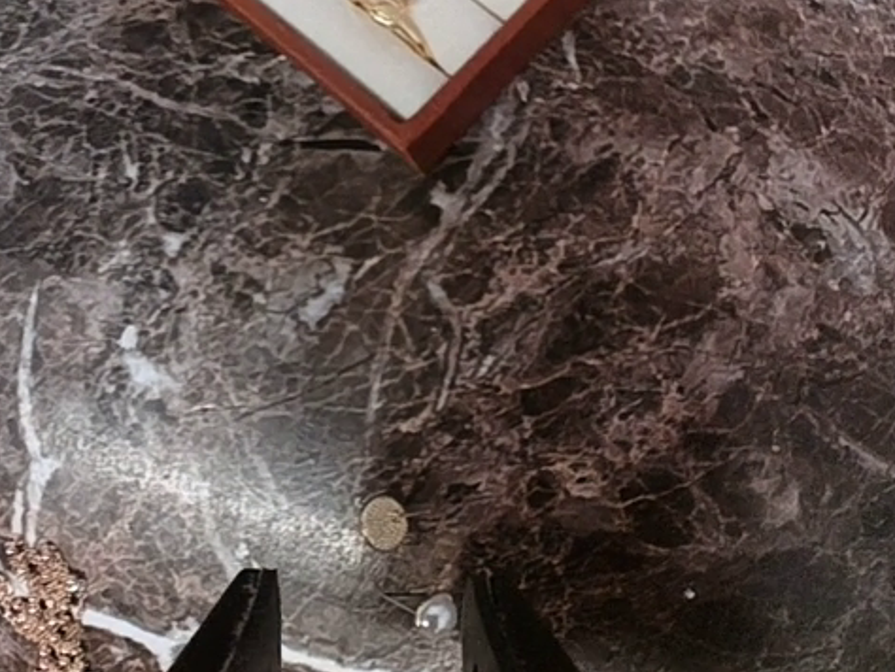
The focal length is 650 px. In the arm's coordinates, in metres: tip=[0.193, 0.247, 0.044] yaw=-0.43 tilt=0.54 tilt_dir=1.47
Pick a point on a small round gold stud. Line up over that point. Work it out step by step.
Small round gold stud: at (384, 523)
Spot straight below the gripper: (403, 527)
Gap right in the image ≈ -0.004 m
Gap up in the image ≈ 0.000 m
Image right, in the arm's axes = (cos(yaw), sin(yaw)) = (cos(-0.43), sin(-0.43)) = (0.909, -0.417)
Image up, in the arm's axes = (-sin(yaw), cos(yaw)) = (0.417, 0.909)
Move = gap right · image right + gap up · image up = -0.004 · (0.909, -0.417) + 0.000 · (0.417, 0.909) = (-0.004, 0.002) m
New position = tip + move = (0.193, 0.247) + (-0.004, 0.002) = (0.189, 0.249) m
Distance to move = √((-0.004)² + 0.002²) = 0.004 m
Lined up already (within 0.02 m)? 0.004 < 0.02, so yes
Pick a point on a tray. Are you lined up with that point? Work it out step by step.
Tray: at (437, 133)
Spot straight below the gripper: (403, 527)
Gap right in the image ≈ 0.009 m
Gap up in the image ≈ 0.077 m
Image right, in the arm's axes = (cos(yaw), sin(yaw)) = (cos(-0.43), sin(-0.43)) = (0.909, -0.417)
Image up, in the arm's axes = (-sin(yaw), cos(yaw)) = (0.417, 0.909)
Move = gap right · image right + gap up · image up = 0.009 · (0.909, -0.417) + 0.077 · (0.417, 0.909) = (0.040, 0.066) m
New position = tip + move = (0.193, 0.247) + (0.040, 0.066) = (0.233, 0.313) m
Distance to move = √(0.040² + 0.066²) = 0.077 m
Lined up (within 0.02 m)? 0.077 ≥ 0.02, so no
